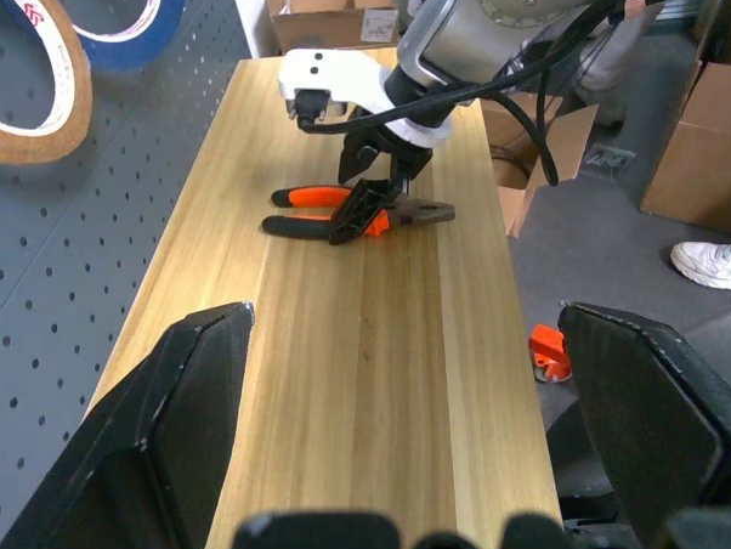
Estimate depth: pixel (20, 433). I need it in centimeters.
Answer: Maybe 25.9 centimeters.
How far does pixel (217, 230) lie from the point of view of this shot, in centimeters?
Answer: About 40.1 centimeters from the camera.
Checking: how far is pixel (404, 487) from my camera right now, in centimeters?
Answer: It's 26.3 centimeters away.
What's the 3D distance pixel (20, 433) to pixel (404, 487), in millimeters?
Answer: Estimated: 213 millimeters.
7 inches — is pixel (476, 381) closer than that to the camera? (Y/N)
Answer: N
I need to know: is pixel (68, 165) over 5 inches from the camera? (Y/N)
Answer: Y
